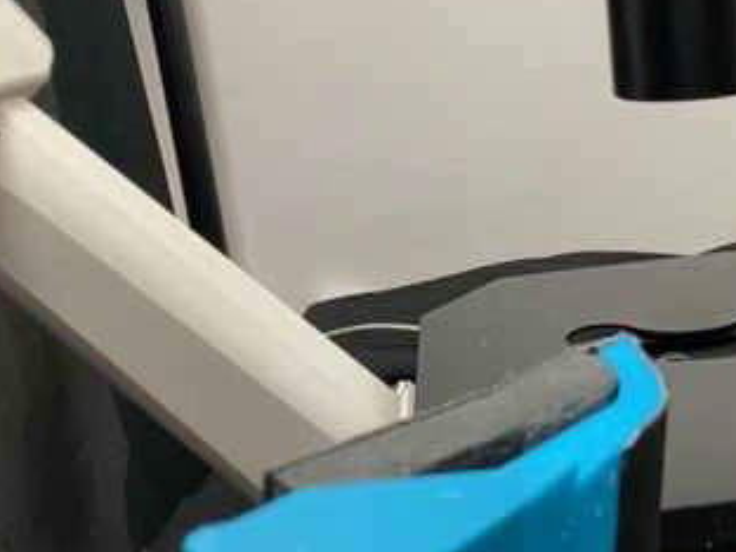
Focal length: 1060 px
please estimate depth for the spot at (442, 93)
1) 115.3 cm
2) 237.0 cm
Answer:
1)
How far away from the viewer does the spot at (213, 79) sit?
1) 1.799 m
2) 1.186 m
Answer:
2)
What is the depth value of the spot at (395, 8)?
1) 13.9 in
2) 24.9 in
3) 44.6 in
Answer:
3)
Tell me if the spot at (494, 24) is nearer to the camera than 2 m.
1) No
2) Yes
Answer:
2)
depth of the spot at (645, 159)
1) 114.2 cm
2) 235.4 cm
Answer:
1)
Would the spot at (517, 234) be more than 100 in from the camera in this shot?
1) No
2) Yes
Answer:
1)
